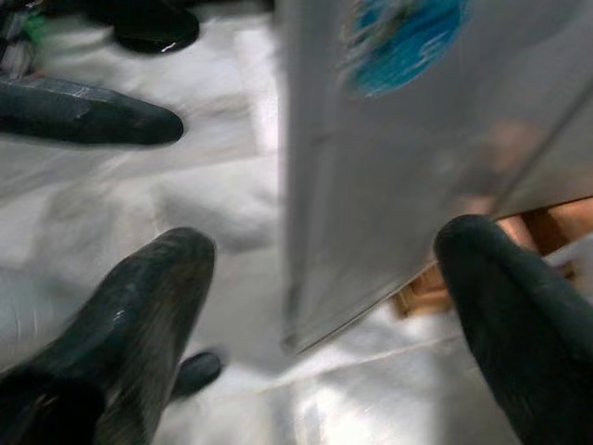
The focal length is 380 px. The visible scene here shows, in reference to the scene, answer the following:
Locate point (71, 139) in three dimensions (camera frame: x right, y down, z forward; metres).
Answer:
(-0.096, -0.033, 0.160)

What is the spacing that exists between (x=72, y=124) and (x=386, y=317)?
2.362ft

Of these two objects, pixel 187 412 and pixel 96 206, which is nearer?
pixel 187 412

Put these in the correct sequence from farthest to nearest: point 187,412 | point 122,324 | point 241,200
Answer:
1. point 241,200
2. point 187,412
3. point 122,324

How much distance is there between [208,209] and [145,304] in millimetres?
891

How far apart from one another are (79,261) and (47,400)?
0.934 m

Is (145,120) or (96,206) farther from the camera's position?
(96,206)

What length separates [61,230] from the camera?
924 millimetres

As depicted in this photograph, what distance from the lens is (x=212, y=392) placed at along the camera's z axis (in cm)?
70.2

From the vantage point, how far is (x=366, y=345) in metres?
0.741

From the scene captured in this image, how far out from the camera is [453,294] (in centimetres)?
9.5

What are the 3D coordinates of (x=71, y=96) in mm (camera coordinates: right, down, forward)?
(-87, -46, 145)

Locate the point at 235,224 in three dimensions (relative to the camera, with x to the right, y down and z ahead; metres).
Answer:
(-0.145, 0.018, 0.906)

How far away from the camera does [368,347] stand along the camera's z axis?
2.424 feet

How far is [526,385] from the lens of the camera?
0.066 metres

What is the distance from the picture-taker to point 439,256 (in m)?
0.103

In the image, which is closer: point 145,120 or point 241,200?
point 145,120

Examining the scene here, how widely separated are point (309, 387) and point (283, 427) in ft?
0.269

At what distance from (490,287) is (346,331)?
71.6 centimetres

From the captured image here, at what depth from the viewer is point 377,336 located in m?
0.749

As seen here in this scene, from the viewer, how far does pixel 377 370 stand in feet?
2.344

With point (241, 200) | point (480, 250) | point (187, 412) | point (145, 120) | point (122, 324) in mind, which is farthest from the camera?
point (241, 200)

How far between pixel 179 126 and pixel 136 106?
0.023 m
